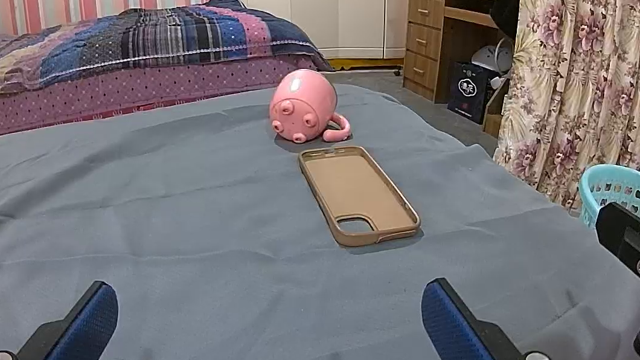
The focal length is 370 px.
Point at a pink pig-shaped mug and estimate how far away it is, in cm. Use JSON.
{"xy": [305, 99], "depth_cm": 42.1}
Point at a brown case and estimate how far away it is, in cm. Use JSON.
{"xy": [349, 186], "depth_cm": 34.8}
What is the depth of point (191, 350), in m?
0.201
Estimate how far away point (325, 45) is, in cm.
273.9
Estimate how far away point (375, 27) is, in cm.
274.7
